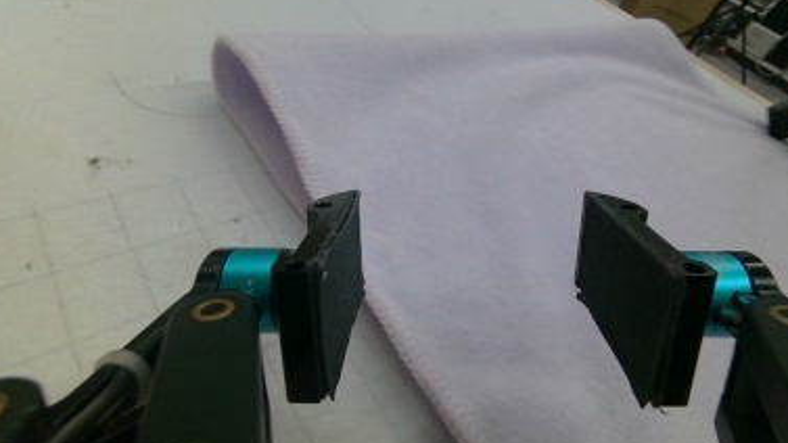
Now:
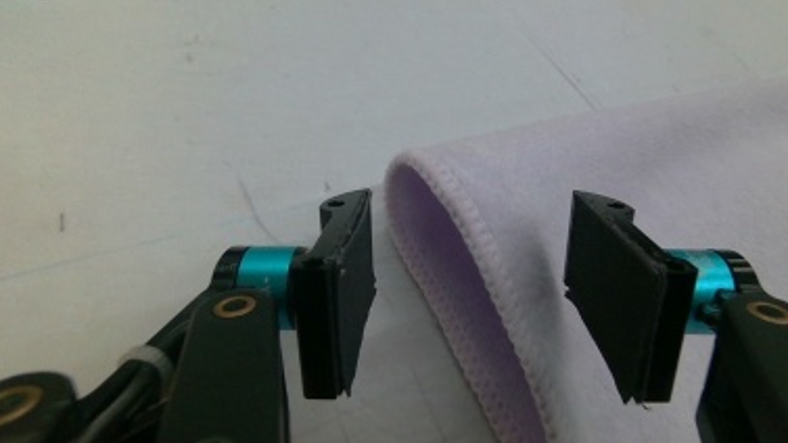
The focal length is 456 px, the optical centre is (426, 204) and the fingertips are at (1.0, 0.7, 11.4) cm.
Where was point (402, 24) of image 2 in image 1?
out of view
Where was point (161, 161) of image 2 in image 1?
[47, 60]
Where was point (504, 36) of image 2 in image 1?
[326, 6]
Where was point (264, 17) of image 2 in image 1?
out of view
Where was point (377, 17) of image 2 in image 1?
out of view
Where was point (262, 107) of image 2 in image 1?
[127, 36]
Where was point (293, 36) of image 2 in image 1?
out of view
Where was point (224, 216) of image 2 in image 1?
[95, 89]
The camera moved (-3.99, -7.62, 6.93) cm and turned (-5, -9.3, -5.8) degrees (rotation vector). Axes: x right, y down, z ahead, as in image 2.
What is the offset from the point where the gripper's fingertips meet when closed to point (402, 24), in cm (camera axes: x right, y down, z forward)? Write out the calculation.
Match in image 1: out of view, so can't triangulate
Depth: about 19.8 cm
Right of the camera = (x - centre x) * depth / focal length = (402 - 426) * 19.8 / 456 = -1.0 cm
Down from the camera = (y - centre y) * depth / focal length = (24 - 204) * 19.8 / 456 = -7.8 cm
From the fingertips = (right, down, depth) - fingertips = (-1.0, -7.8, 19.8) - (1.0, 0.7, 11.4) = (-2.0, -8.5, 8.4) cm
Would the fingertips close on that exact spot? no
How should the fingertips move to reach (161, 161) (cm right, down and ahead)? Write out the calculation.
Match in image 1: (47, 60)
Lens distortion: small
Corrected for the turn = (47, 60) rotated by (5, 9.3, 5.8) degrees = (165, 2)
Disparity in y = 2 - 161 = -159 px
Pixels from centre = 2 - 204 = -202 px
Depth = (focal length * move down - pixels from centre * move ahead) / disparity = (456 * (-7.62) - (-202) * 6.93) / (-159) = (-3474.72 - (-1399.86)) / (-159) = -2074.86 / (-159) = 13.0 cm
Right of the camera = (x - centre x) * depth / focal length = (161 - 426) * 13.0 / 456 = -7.6 cm
Down from the camera = (y - centre y) * depth / focal length = (161 - 204) * 13.0 / 456 = -1.2 cm
From the fingertips = (right, down, depth) - fingertips = (-7.6, -1.2, 13.0) - (1.0, 0.7, 11.4) = (-8.6, -1.9, 1.6) cm
Would the fingertips close on that exact spot? no
